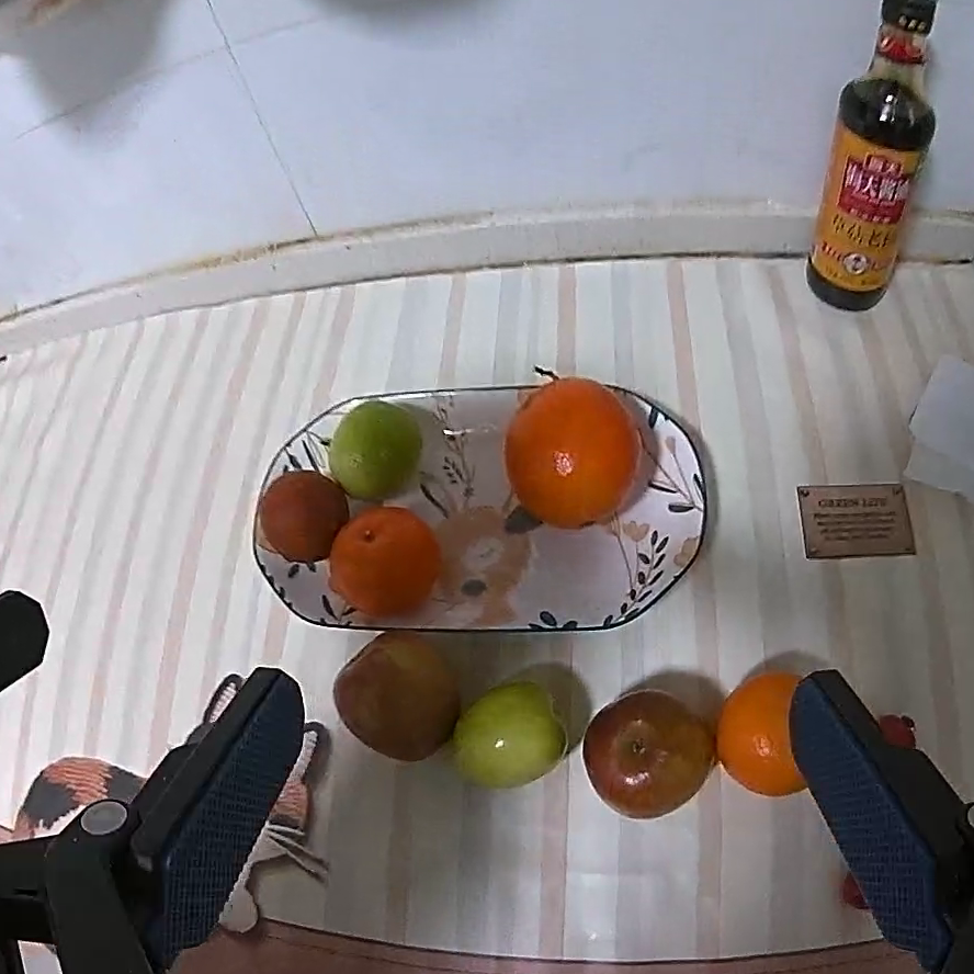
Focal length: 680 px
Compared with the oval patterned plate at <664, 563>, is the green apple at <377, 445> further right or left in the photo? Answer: left
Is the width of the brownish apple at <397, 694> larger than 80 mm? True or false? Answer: false
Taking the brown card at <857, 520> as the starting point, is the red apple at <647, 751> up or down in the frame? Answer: down
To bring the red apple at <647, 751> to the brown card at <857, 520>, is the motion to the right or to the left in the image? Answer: right
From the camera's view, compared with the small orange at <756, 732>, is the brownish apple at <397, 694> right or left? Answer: left
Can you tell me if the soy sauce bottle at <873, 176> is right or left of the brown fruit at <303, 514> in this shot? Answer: right
